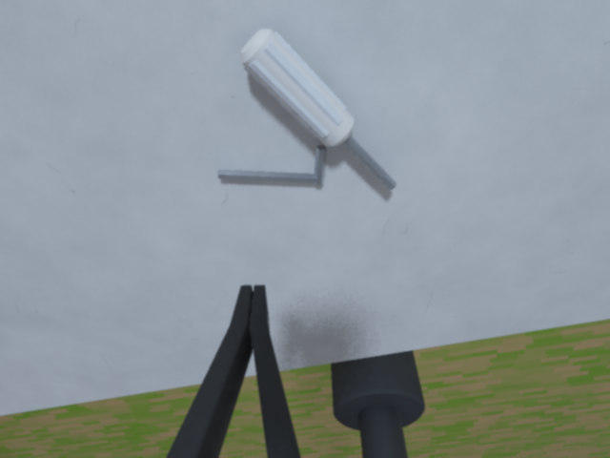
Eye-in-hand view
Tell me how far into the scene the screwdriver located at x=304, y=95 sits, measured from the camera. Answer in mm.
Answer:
182
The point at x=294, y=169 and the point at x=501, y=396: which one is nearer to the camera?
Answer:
point at x=294, y=169
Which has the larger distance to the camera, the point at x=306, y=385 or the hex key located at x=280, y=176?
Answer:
point at x=306, y=385
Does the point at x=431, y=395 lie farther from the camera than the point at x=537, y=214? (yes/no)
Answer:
yes
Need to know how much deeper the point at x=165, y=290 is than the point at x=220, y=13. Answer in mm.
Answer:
124
